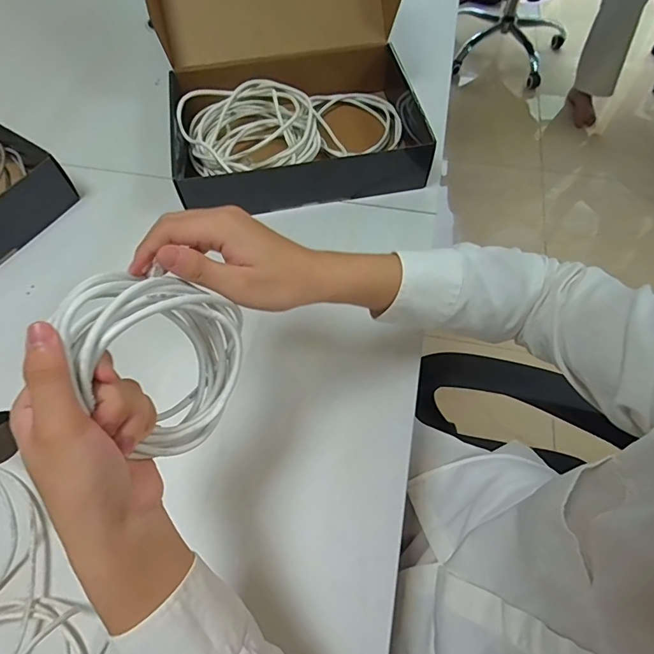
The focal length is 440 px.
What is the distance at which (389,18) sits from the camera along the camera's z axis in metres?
0.65

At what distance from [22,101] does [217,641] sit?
2.619 ft

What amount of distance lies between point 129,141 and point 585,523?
76.4 centimetres

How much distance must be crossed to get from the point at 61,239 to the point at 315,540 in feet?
1.69

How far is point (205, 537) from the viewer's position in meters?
0.42

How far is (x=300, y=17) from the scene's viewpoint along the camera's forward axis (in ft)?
2.20

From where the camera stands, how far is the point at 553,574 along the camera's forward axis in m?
0.33

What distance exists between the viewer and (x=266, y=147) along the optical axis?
66.9 centimetres

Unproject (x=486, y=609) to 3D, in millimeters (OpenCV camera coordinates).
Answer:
(140, 248, 385)

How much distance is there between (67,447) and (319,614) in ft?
0.97

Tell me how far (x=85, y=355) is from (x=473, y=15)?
2.33 metres

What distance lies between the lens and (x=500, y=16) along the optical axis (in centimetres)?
188.4

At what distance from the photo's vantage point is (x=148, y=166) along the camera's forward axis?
0.66m

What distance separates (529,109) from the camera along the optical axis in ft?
6.82

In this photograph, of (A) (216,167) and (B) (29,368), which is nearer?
(B) (29,368)

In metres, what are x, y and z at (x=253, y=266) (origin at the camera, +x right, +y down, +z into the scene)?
(-0.052, -0.043, 0.307)

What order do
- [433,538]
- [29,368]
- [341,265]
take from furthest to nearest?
[433,538] > [341,265] > [29,368]

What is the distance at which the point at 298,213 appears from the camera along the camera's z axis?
0.62 metres

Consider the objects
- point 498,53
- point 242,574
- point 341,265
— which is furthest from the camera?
point 498,53

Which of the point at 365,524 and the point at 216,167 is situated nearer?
the point at 365,524

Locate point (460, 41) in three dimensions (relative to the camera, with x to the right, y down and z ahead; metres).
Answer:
(0.624, -1.335, 2.044)

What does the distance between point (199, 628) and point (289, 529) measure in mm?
179

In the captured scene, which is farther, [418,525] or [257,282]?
[418,525]
